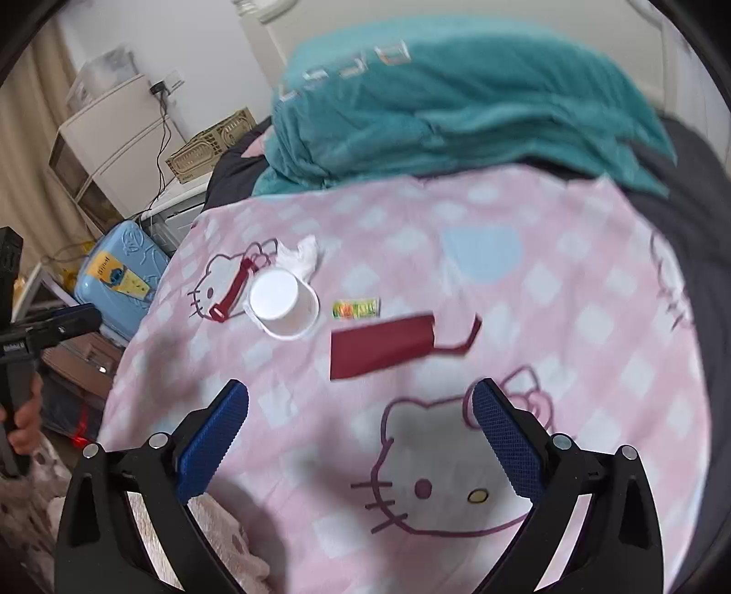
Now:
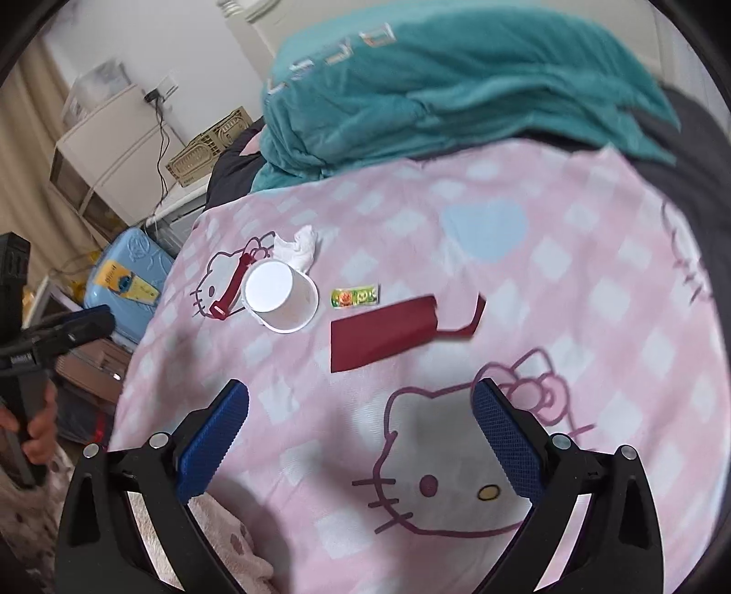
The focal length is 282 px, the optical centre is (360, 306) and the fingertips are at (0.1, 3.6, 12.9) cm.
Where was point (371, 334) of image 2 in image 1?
[371, 345]
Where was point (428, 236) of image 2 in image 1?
[429, 255]
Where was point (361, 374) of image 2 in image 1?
[359, 383]
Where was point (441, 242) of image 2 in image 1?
[440, 262]
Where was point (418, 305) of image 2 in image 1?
[417, 321]
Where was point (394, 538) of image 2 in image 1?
[388, 538]
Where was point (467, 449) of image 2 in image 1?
[460, 455]
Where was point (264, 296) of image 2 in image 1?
[269, 303]
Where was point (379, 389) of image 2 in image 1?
[377, 398]
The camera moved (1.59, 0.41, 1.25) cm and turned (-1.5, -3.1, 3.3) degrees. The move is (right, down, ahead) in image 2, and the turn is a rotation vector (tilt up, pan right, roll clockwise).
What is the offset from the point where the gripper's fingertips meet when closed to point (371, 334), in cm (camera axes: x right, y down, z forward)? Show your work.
Same point in image 1: (371, 345)
Lens distortion: small
With the camera's turn undone = (371, 345) rotated by (1.5, 3.1, -3.3) degrees = (388, 337)
Disparity in x = 388 − 371 = 17 px
Pixels from centre = 388 − 360 = 28 px
Depth = (focal length × move right − pixels from centre × move ahead) ÷ disparity = (282 × 1.59 − 28 × 1.25) ÷ 17 = (448.38 − 35) ÷ 17 = 413.38 ÷ 17 = 24.3 cm
Right of the camera = (x − centre x) × depth ÷ focal length = (371 − 360) × 24.3 ÷ 282 = 0.9 cm
Down from the camera = (y − centre y) × depth ÷ focal length = (334 − 306) × 24.3 ÷ 282 = 2.4 cm
From the fingertips = (right, down, depth) − fingertips = (0.9, 2.4, 24.3) − (0.1, 3.6, 12.9) = (0.8, -1.2, 11.4) cm
Between the fingers? no
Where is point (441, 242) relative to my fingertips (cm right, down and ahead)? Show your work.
Same point in image 1: (440, 262)
Lens distortion: small
With the camera's turn undone = (440, 262) rotated by (1.5, 3.1, -3.3) degrees = (454, 249)
Disparity in x = 454 − 441 = 13 px
Pixels from centre = 454 − 360 = 94 px
Depth = (focal length × move right − pixels from centre × move ahead) ÷ disparity = (282 × 1.59 − 94 × 1.25) ÷ 13 = (448.38 − 117.5) ÷ 13 = 330.88 ÷ 13 = 25.5 cm
Right of the camera ≈ 7.6 cm
Down from the camera ≈ -6.0 cm
From the fingertips = (right, down, depth) − fingertips = (7.6, -6.0, 25.5) − (0.1, 3.6, 12.9) = (7.5, -9.6, 12.6) cm
Between the fingers? no
